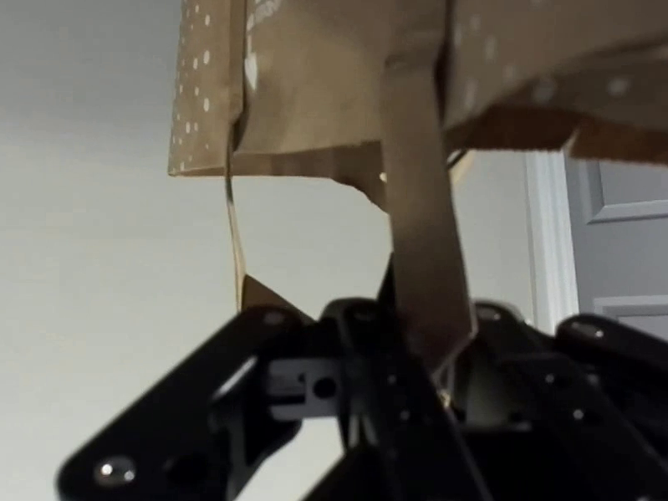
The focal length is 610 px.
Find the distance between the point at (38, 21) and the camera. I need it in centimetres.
Estimated at 46.1 centimetres.
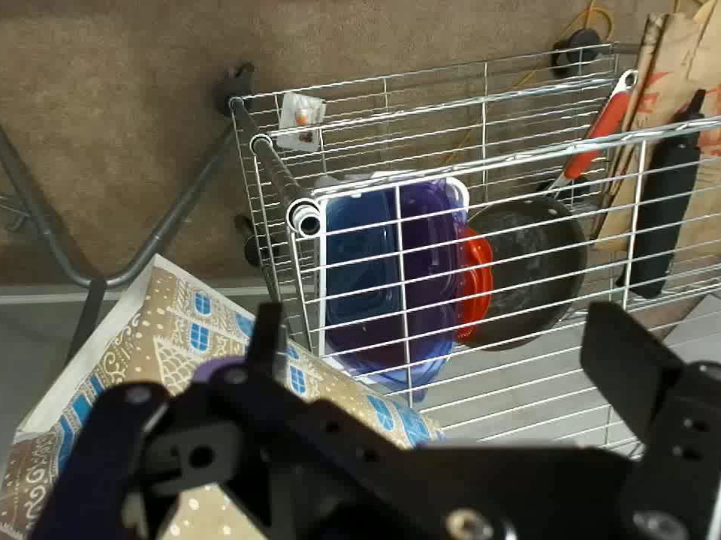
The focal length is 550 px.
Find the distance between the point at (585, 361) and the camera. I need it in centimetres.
Estimated at 16.5 centimetres.
